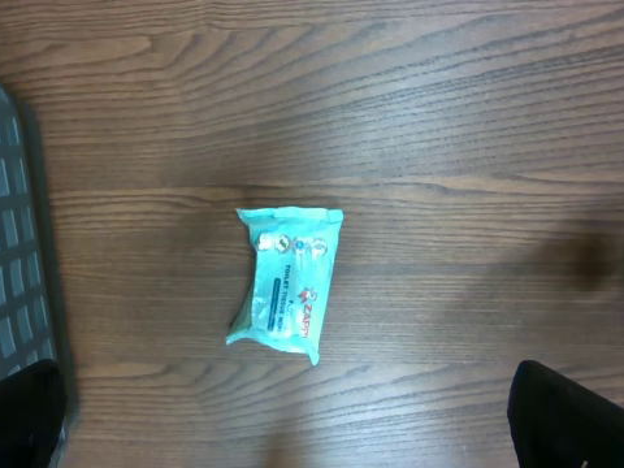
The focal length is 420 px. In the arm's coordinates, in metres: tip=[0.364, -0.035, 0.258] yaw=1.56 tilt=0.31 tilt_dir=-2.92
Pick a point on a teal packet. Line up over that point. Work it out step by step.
Teal packet: pixel (294, 233)
Spot straight below the gripper: (302, 228)
Offset right in the image ≈ -0.006 m
Offset up in the image ≈ -0.004 m
Image right, in the arm's axes = (cos(yaw), sin(yaw)) = (cos(1.56), sin(1.56)) = (0.011, 1.000)
Image up, in the arm's axes = (-sin(yaw), cos(yaw)) = (-1.000, 0.011)
Move = offset right · image right + offset up · image up = -0.006 · (0.011, 1.000) + (-0.004) · (-1.000, 0.011) = (0.004, -0.006) m
Target = tip + move = (0.364, -0.035) + (0.004, -0.006) = (0.368, -0.041) m
Length of the move = √(0.004² + (-0.006)²) = 0.007 m
Lined up before moving (within 0.02 m)? 0.007 < 0.02, so yes
